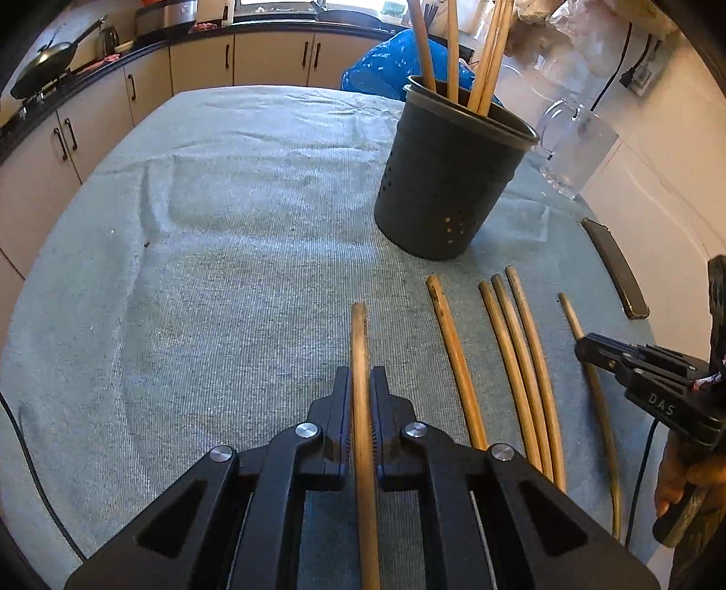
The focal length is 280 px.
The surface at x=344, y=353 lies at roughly 13.6 cm from the camera.
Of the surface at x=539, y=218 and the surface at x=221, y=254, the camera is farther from the surface at x=539, y=218.
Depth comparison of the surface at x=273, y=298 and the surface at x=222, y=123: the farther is the surface at x=222, y=123.
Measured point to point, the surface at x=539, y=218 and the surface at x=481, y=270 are 15.3 cm apart.
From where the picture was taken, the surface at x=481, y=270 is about 18.8 cm away.
